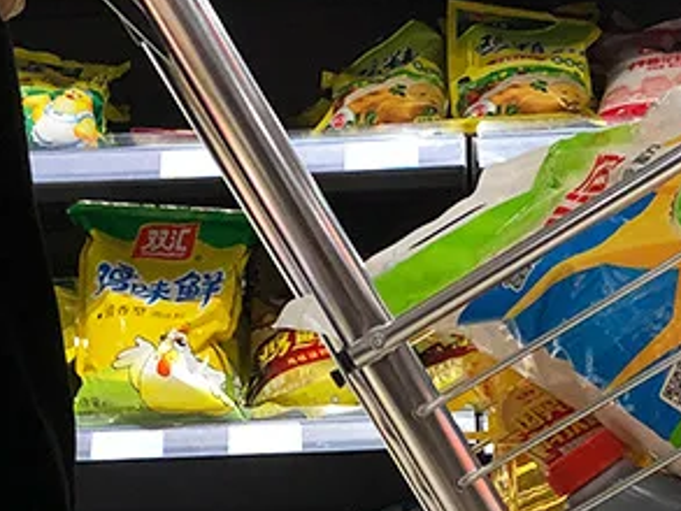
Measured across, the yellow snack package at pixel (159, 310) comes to 16cm.
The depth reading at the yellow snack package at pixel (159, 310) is 278cm.
